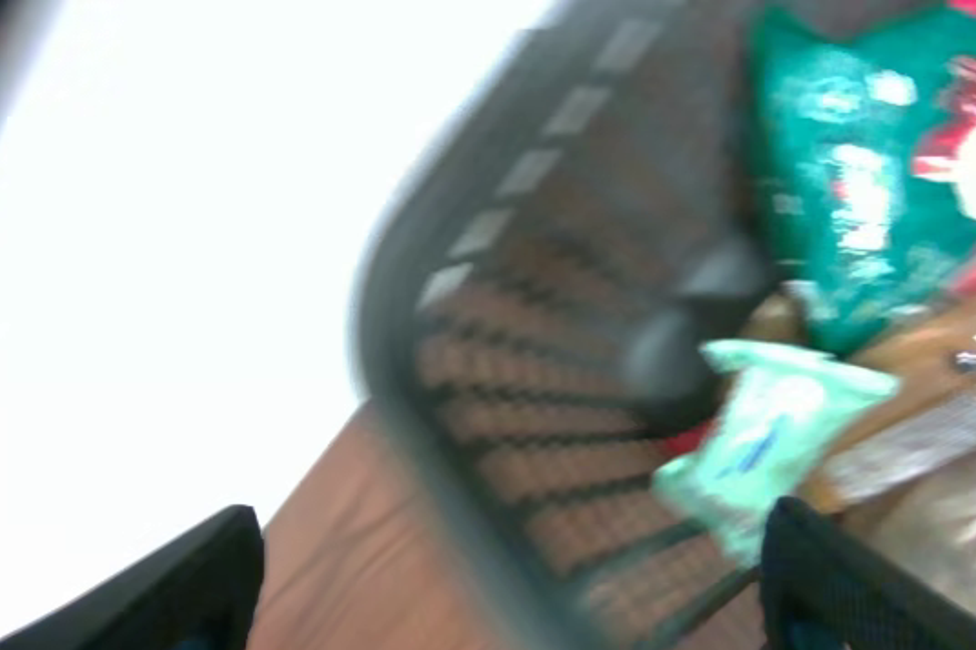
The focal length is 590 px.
The fingertips would draw level with the PanTree pouch @ (798, 397) after a forward move of 18.2 centimeters.
Measured sideways from the fingers, the position of the PanTree pouch @ (798, 397) is 16.3 centimeters to the right.
